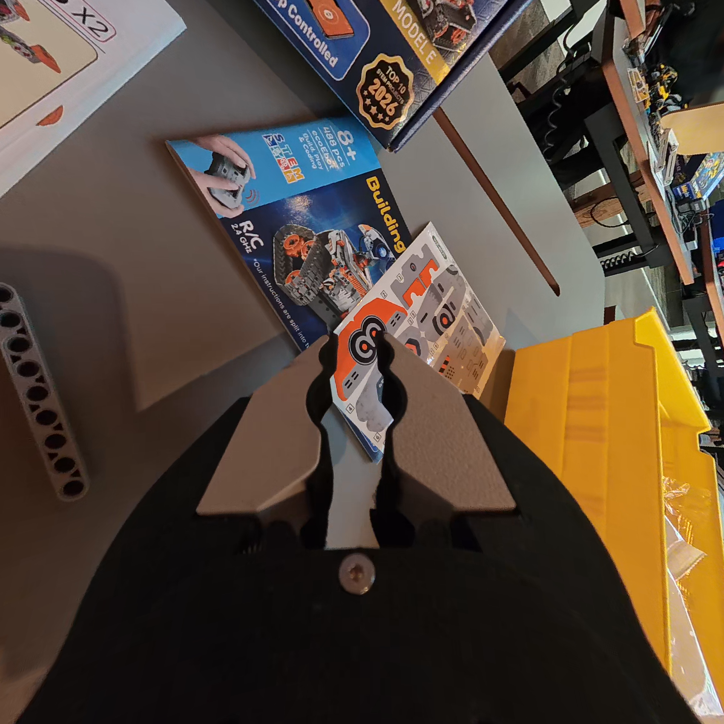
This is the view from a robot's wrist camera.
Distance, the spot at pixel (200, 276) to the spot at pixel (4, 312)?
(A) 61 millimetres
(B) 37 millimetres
(A) 61 millimetres
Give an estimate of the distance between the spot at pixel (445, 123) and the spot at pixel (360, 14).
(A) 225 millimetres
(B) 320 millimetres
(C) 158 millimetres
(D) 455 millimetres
(C) 158 millimetres
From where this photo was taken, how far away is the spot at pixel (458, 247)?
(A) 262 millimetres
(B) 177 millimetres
(A) 262 millimetres
